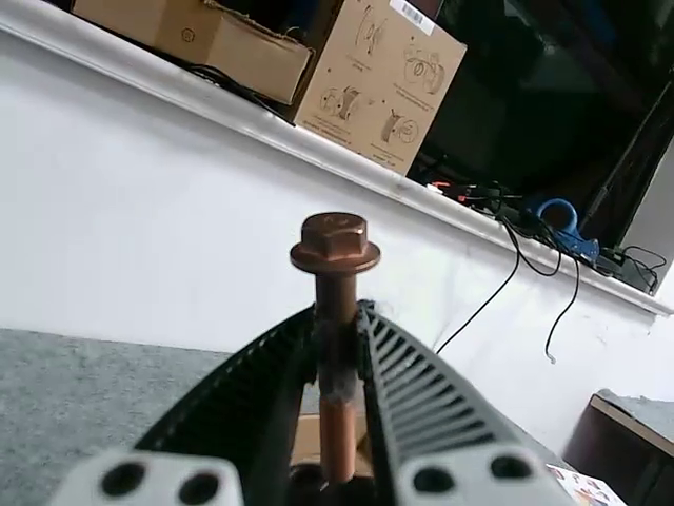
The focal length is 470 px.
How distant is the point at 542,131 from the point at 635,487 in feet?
2.63

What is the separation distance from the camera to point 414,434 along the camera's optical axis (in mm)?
84

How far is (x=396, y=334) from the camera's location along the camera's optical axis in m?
0.11

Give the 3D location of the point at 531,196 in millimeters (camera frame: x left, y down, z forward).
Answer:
(-364, -105, 892)

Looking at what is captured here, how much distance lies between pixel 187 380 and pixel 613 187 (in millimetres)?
919

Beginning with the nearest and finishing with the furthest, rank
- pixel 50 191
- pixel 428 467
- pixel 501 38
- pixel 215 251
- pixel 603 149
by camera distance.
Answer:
pixel 428 467 < pixel 50 191 < pixel 215 251 < pixel 501 38 < pixel 603 149

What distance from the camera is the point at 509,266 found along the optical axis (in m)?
0.78

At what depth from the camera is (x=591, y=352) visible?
99.9cm

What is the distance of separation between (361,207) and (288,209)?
100 mm

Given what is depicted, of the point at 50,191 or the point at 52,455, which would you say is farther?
the point at 50,191

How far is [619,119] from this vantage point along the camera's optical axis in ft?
3.23

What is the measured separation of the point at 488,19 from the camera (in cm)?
75.6

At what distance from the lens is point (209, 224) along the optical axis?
1.588 ft

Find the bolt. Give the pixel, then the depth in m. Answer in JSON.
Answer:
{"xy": [335, 244], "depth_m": 0.107}

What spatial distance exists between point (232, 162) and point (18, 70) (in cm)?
18.5

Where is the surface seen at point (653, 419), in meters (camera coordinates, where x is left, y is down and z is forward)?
(-0.694, 0.364, 1.039)

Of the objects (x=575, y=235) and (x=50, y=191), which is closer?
(x=50, y=191)

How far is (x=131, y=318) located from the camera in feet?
1.56
